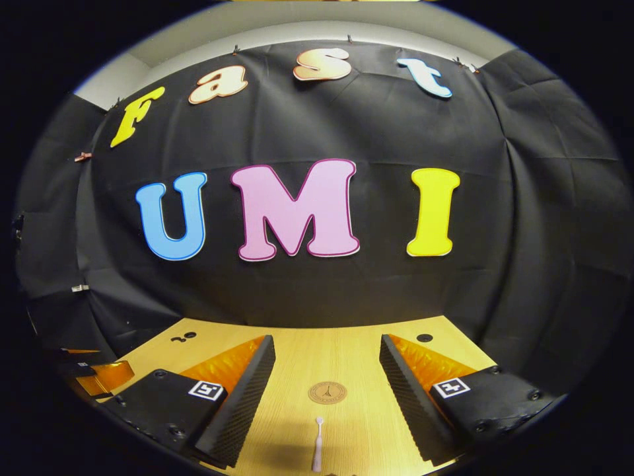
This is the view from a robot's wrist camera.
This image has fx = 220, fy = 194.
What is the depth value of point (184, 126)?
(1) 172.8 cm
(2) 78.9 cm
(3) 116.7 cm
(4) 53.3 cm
(4)

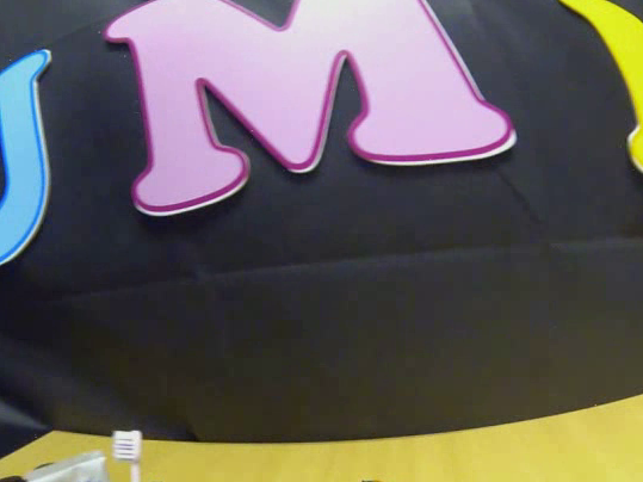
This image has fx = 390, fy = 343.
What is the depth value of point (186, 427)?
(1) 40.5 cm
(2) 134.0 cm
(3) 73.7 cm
(1)

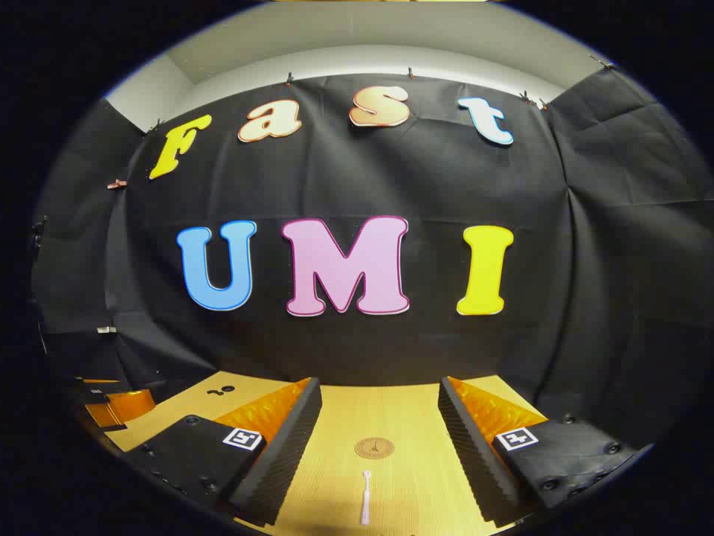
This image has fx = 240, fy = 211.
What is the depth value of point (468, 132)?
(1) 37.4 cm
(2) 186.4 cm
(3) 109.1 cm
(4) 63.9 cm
(4)

